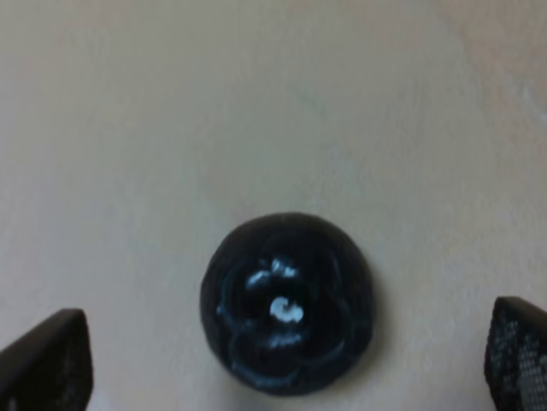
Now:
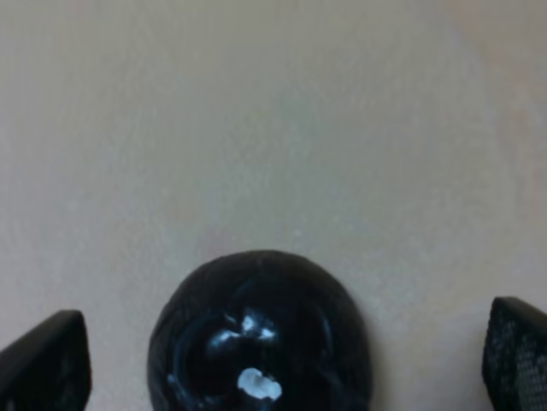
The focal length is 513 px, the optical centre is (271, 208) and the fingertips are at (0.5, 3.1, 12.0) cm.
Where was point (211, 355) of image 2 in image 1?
[249, 289]
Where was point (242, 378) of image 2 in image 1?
[273, 306]
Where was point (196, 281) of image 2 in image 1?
[234, 237]
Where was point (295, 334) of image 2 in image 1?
[312, 270]
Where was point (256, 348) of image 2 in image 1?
[283, 282]
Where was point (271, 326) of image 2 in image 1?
[293, 264]
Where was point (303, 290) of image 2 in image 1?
[317, 238]
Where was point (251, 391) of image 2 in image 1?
[280, 316]
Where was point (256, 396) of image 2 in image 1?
[284, 319]
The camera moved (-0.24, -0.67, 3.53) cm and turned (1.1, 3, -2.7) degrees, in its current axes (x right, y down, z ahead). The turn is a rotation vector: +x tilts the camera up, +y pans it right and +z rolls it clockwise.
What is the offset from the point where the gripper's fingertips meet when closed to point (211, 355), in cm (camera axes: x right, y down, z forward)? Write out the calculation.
Match in image 1: (249, 289)
Lens distortion: small
Corrected for the turn = (249, 289) rotated by (-1.1, -3, 2.7) degrees = (218, 298)
Parallax in y = 298 − 355 = -57 px
Pixels from centre = 298 − 208 = 90 px
Depth = (focal length × move down − pixels from centre × move ahead) / parallax = (513 × (-0.67) − 90 × 3.53) / (-57) = (-343.71 − 317.7) / (-57) = -661.41 / (-57) = 11.6 cm
Right of the camera = (x − centre x) × depth / focal length = (211 − 271) × 11.6 / 513 = -1.4 cm
Down from the camera = (y − centre y) × depth / focal length = (355 − 208) × 11.6 / 513 = 3.3 cm
From the fingertips = (right, down, depth) − fingertips = (-1.4, 3.3, 11.6) − (0.5, 3.1, 12.0) = (-1.9, 0.2, -0.4) cm
If I closed now, would that point be between the fingertips? yes
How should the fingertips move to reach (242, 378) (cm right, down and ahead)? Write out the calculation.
Match in image 1: (273, 306)
Lens distortion: small
Corrected for the turn = (273, 306) rotated by (-1.1, -3, 2.7) degrees = (241, 316)
Parallax in y = 316 − 378 = -62 px
Pixels from centre = 316 − 208 = 108 px
Depth = (focal length × move down − pixels from centre × move ahead) / parallax = (513 × (-0.67) − 108 × 3.53) / (-62) = (-343.71 − 381.24) / (-62) = -724.95 / (-62) = 11.7 cm
Right of the camera = (x − centre x) × depth / focal length = (242 − 271) × 11.7 / 513 = -0.7 cm
Down from the camera = (y − centre y) × depth / focal length = (378 − 208) × 11.7 / 513 = 3.9 cm
From the fingertips = (right, down, depth) − fingertips = (-0.7, 3.9, 11.7) − (0.5, 3.1, 12.0) = (-1.2, 0.8, -0.3) cm
If I closed now, would that point be between the fingertips? yes
